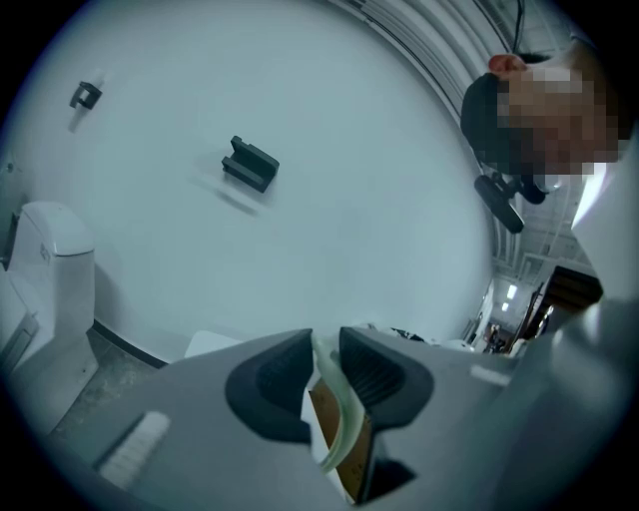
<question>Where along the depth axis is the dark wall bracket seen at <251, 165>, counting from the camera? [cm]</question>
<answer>around 44.3cm</answer>
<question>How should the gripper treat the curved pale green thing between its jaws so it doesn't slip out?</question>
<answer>Hold it firmly but gently</answer>
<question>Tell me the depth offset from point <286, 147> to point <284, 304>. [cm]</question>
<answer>around 13.4cm</answer>
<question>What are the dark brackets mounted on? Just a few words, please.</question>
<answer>A plain pale wall</answer>
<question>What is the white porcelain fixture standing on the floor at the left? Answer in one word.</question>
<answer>Toilet</answer>
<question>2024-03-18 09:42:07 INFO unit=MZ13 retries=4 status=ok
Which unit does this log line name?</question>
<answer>MZ13</answer>
